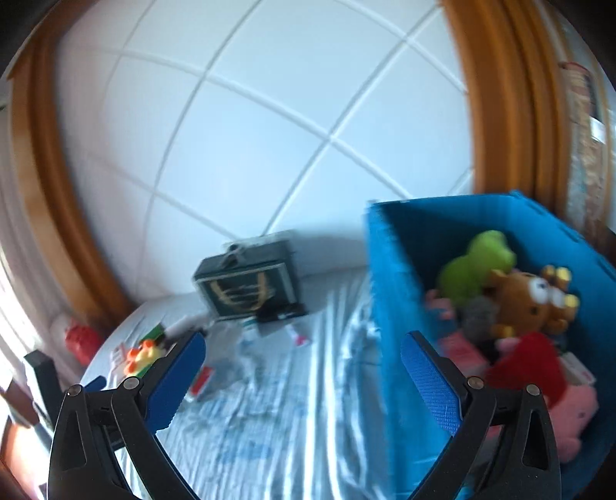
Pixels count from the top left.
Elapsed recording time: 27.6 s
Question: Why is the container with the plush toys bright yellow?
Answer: It isn't yellow; the container holding the plush toys is blue.

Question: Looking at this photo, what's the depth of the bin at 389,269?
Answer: 293 mm

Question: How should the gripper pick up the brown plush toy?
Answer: Close gently around its soft body and lift it straight up, clear of the other toys.

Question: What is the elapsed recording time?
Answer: 27.6 s

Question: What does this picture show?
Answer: A gripper with blue pads is held over a bed with a shiny striped sheet, where there are small items, a dark box and a container of soft toys.

